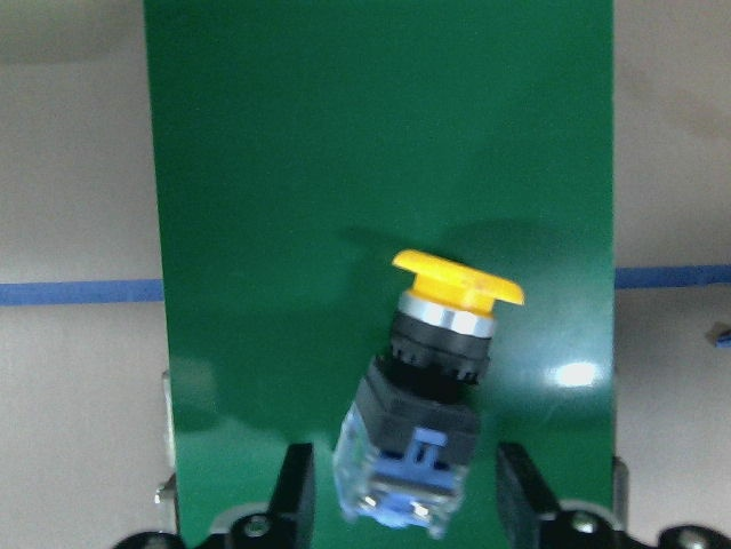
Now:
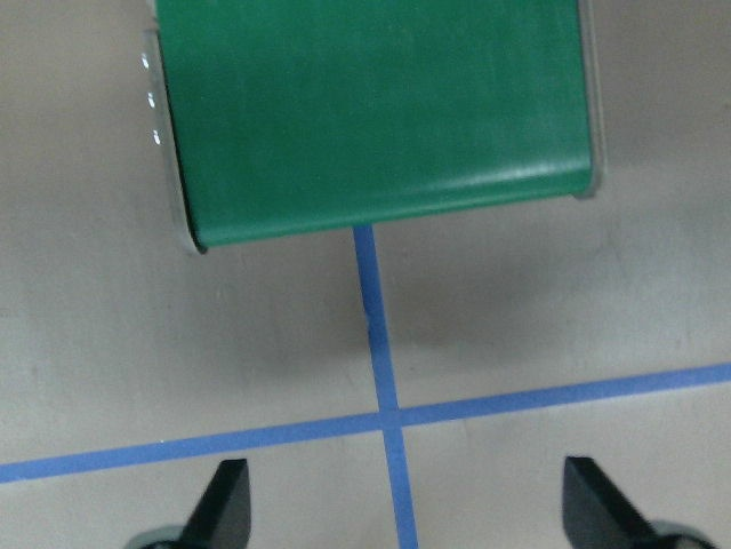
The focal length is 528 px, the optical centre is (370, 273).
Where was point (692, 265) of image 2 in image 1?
out of view
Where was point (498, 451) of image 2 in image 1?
out of view
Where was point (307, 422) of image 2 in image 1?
out of view
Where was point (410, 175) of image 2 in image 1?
out of view
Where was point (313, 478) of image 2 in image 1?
out of view
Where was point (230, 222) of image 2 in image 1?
out of view
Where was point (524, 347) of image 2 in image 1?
out of view
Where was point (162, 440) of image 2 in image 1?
out of view
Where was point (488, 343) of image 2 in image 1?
out of view
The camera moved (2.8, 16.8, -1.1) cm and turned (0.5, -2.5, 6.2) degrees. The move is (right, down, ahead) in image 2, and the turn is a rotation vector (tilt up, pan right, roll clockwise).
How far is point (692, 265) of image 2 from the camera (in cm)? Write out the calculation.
In image 1: out of view, so can't triangulate
Estimated depth ≈ 27.2 cm
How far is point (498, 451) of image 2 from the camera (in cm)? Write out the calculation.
In image 1: out of view, so can't triangulate
Estimated depth ≈ 27.7 cm
